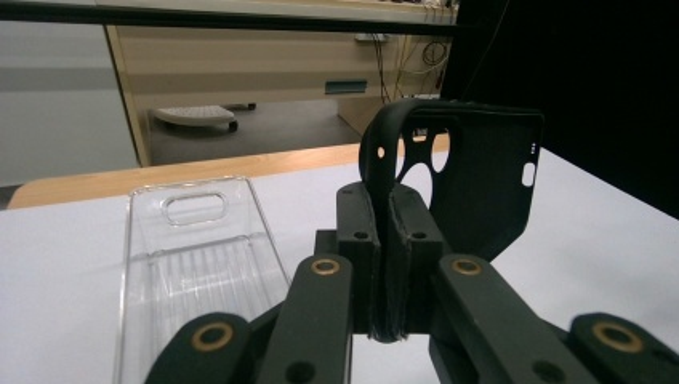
Locate the tray and estimate the distance from the camera (mm).
Answer: (197, 258), 332 mm
